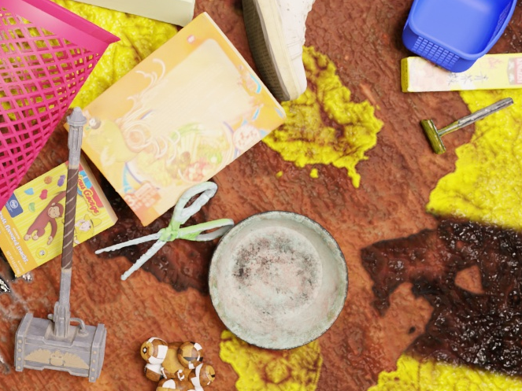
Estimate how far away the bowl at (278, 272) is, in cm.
82.9
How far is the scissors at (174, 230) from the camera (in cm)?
79.7
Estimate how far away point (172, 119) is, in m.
0.757
